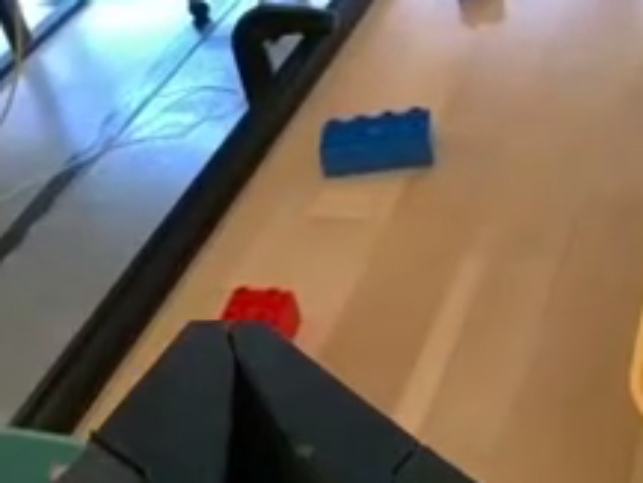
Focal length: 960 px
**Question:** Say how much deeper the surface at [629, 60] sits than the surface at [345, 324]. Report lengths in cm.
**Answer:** It's 13.0 cm farther away.

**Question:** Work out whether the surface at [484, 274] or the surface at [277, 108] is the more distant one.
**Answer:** The surface at [277, 108] is farther.

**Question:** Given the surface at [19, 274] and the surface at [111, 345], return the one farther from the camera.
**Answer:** I think the surface at [19, 274].

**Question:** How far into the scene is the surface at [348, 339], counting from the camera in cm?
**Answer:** That's 48.3 cm.

